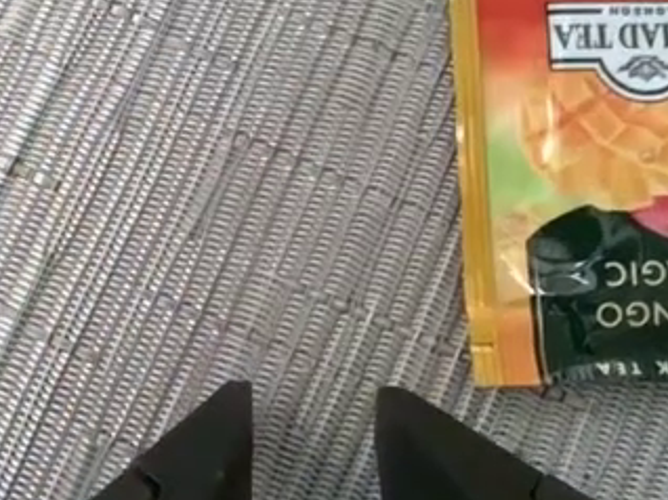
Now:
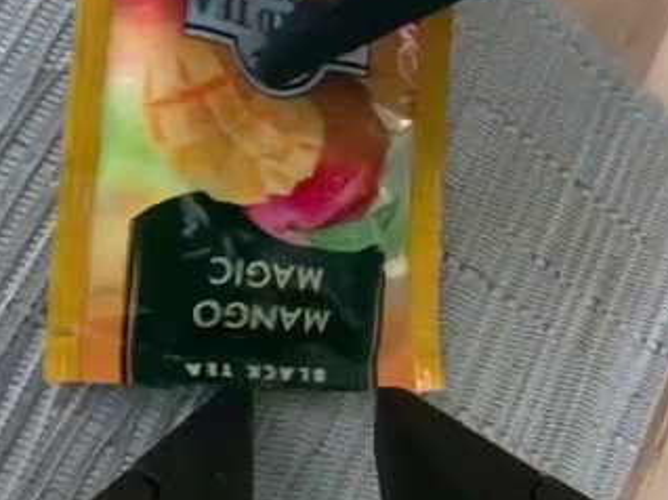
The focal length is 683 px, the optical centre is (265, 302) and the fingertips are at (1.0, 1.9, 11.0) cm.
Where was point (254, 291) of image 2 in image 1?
[651, 289]
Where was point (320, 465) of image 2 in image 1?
out of view
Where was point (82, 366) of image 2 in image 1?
[505, 371]
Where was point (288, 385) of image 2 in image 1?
out of view
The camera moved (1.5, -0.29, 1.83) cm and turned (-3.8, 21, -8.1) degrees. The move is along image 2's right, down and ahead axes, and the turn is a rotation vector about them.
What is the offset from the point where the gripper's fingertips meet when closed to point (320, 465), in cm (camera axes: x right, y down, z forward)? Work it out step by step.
In image 1: out of view, so can't triangulate
Estimated depth ≈ 11.7 cm
Right of the camera = (x - centre x) * depth / focal length = (320 - 265) * 11.7 / 683 = 0.9 cm
Down from the camera = (y - centre y) * depth / focal length = (465 - 302) * 11.7 / 683 = 2.8 cm
From the fingertips = (right, down, depth) - fingertips = (0.9, 2.8, 11.7) - (1.0, 1.9, 11.0) = (-0.1, 0.9, 0.7) cm
Between the fingers? maybe
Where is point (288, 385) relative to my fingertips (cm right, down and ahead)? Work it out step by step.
In image 1: out of view, so can't triangulate
Estimated depth ≈ 11.0 cm
Right of the camera = (x - centre x) * depth / focal length = (288 - 265) * 11.0 / 683 = 0.4 cm
Down from the camera = (y - centre y) * depth / focal length = (385 - 302) * 11.0 / 683 = 1.3 cm
From the fingertips = (right, down, depth) - fingertips = (0.4, 1.3, 11.0) - (1.0, 1.9, 11.0) = (-0.6, -0.6, 0.0) cm
Between the fingers? yes
